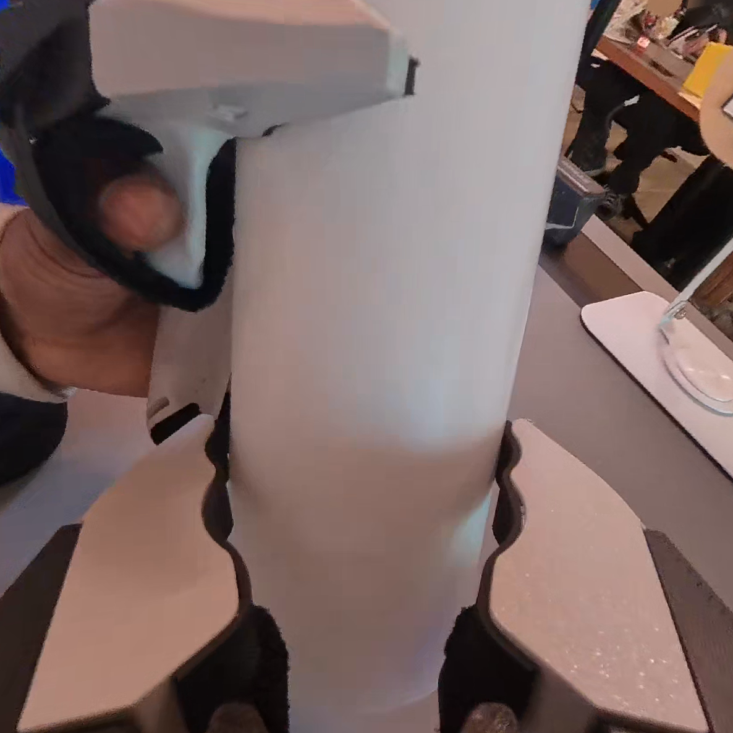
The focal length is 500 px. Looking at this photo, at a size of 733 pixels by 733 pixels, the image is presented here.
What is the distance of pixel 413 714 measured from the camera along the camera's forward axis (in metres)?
0.194

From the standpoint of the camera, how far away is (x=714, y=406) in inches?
17.46

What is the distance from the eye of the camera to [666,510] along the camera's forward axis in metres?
0.341

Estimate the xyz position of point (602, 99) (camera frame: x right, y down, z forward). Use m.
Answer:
(0.751, -0.815, 1.756)

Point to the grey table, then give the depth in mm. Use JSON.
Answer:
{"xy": [605, 402], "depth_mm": 405}

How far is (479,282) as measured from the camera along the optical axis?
3.92 inches

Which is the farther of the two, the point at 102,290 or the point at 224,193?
the point at 102,290

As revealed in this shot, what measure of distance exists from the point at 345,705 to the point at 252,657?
0.204 ft

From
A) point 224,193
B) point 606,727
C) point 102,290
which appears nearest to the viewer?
point 606,727

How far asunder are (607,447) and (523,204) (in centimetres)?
32.0

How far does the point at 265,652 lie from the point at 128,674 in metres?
0.121

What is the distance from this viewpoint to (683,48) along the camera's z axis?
2.001 metres

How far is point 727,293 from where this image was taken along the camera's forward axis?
94.95 inches

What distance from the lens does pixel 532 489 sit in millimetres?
96

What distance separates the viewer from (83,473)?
8.75 inches

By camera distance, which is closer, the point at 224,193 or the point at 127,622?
the point at 127,622

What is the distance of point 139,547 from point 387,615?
0.061m

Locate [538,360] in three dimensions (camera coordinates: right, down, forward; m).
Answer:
(0.140, 0.000, 0.413)
